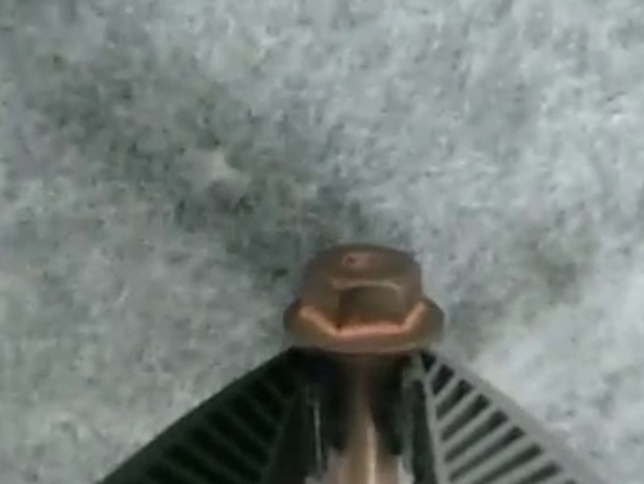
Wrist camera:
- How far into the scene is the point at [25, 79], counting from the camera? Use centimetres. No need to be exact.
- 13 centimetres.
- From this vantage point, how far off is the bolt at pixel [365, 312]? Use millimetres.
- 112 millimetres.
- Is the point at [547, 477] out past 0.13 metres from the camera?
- Nope.
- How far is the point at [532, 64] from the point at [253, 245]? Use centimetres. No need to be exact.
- 5 centimetres.
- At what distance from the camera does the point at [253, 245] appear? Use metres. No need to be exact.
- 0.13 metres.
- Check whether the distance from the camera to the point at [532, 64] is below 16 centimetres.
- Yep.
